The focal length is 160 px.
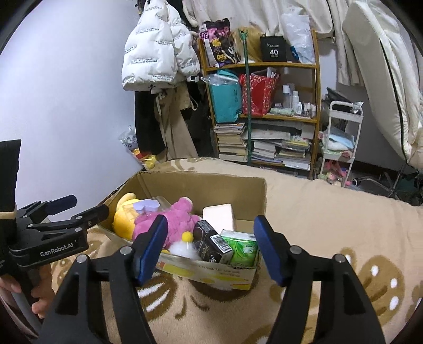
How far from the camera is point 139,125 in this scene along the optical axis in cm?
96.8

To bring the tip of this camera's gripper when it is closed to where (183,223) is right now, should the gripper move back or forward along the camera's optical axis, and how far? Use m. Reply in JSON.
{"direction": "forward", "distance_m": 0.097}

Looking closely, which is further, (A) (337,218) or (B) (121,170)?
(B) (121,170)

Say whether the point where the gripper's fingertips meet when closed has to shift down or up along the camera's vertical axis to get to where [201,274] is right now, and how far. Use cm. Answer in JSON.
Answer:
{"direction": "down", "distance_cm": 9.0}

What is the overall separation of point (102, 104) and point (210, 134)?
2.729 ft

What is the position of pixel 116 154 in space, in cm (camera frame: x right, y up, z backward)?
(-72.4, 16.0, -108.7)

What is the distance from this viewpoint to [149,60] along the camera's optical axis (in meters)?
0.614

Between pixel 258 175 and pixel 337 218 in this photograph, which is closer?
pixel 337 218

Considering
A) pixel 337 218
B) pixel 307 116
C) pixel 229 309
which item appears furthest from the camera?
pixel 307 116

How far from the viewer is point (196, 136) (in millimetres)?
1159

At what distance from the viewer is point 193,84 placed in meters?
1.047

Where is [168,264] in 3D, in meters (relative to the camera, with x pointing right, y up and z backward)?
(-0.057, -0.121, -0.193)

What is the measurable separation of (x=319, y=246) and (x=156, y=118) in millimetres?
1067

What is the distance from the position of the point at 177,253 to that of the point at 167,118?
990 millimetres

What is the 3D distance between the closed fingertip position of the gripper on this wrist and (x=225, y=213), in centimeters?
14.0

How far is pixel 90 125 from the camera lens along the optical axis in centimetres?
86.4

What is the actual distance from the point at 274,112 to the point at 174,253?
0.961 meters

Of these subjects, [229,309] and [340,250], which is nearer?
[229,309]

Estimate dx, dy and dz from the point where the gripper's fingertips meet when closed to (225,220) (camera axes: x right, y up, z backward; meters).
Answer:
(0.022, -0.035, -0.124)

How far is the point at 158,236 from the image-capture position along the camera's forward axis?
0.304 feet

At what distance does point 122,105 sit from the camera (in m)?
1.016

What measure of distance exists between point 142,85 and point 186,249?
0.819 metres

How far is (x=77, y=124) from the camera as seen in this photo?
78.2 centimetres

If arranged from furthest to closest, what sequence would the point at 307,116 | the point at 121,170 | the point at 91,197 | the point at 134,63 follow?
the point at 121,170, the point at 91,197, the point at 307,116, the point at 134,63

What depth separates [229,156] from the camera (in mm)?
1148

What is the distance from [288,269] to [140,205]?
0.728 feet

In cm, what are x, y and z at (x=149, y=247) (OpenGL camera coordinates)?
(-3.3, -3.9, -7.8)
